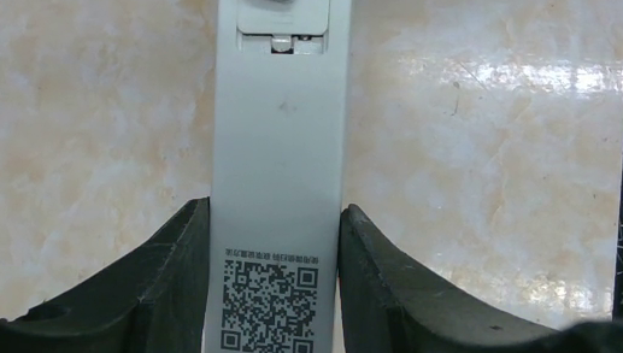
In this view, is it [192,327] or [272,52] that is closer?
[192,327]

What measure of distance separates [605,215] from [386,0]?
0.593 ft

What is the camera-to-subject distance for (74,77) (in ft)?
1.209

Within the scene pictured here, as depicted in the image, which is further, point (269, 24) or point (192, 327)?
point (269, 24)

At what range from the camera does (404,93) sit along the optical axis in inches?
12.92

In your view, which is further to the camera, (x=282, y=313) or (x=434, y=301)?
(x=282, y=313)

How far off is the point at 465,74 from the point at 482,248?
10.5 centimetres

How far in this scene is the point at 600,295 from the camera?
0.299 meters

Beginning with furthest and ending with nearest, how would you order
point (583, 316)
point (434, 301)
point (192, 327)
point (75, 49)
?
point (75, 49), point (583, 316), point (192, 327), point (434, 301)

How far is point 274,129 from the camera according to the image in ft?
0.449

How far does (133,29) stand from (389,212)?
8.76 inches

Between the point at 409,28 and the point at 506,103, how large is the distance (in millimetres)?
75

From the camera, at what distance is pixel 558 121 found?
312 mm

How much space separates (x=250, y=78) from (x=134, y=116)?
0.246 metres

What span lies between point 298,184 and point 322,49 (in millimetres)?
36

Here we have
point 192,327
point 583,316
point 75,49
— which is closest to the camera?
point 192,327

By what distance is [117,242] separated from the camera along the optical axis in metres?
0.349

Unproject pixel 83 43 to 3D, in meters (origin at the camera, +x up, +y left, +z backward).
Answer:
(0.099, 0.170, -0.370)

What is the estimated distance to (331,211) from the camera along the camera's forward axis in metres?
0.136

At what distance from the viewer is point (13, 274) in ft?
1.178

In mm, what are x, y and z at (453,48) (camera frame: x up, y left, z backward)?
(79, -87, -326)

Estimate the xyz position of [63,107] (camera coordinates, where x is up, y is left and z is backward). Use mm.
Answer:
(50, 183, -367)

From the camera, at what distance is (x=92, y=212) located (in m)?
0.354
